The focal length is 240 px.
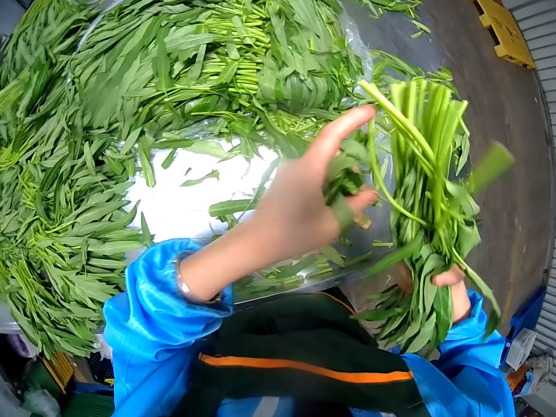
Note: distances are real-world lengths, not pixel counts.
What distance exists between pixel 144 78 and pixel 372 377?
1.704 ft

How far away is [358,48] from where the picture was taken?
0.445 metres

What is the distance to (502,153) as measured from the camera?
1.408 meters

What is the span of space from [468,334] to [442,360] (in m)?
0.070

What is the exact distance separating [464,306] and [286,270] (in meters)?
0.349

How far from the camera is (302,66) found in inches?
13.26

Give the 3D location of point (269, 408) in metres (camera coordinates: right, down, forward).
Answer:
(-0.012, 0.167, 0.153)

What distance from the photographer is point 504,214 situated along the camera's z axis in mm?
1491

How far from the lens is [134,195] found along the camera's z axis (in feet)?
1.444

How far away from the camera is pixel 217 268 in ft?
0.659

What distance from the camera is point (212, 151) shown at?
442 millimetres

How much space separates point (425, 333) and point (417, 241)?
0.133 meters

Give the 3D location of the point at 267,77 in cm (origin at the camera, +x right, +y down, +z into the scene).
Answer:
(-2.1, -21.7, 35.9)

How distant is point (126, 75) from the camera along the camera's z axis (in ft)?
1.015

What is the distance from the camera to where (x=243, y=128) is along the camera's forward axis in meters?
0.394

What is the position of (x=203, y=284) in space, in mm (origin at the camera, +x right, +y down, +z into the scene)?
(-68, 68, 205)
